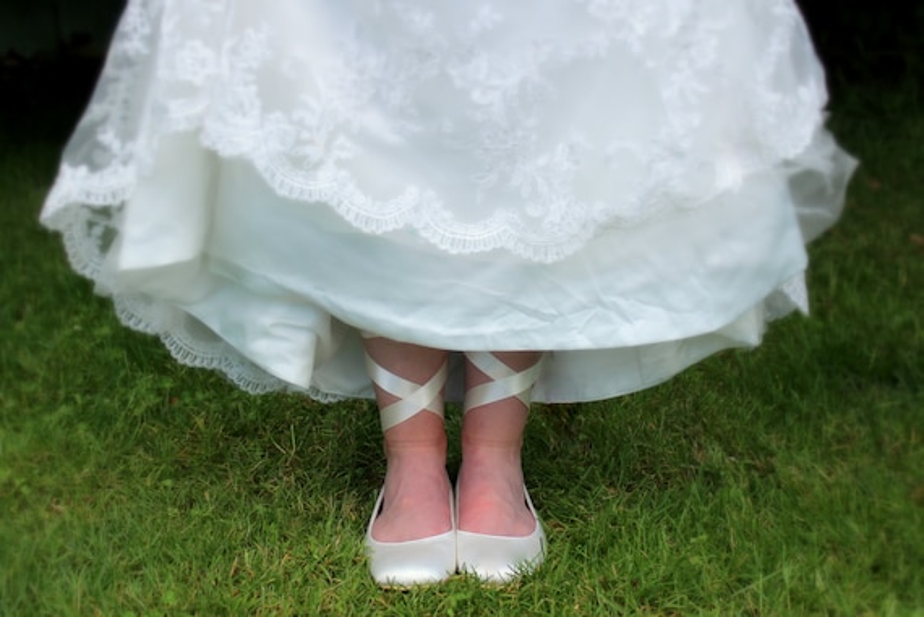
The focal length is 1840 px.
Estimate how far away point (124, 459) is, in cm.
198.3
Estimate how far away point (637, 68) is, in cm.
161.4
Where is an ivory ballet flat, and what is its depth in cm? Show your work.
Position in the image: (410, 556)
Edges: (367, 556), (454, 556)
Size in the image = 454 − 367 = 87 px
Real size ≈ 8.3 cm
Depth = focal length × real size ÷ size in the image = 1840 × 8.3 ÷ 87 = 175.5 cm
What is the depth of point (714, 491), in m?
1.916
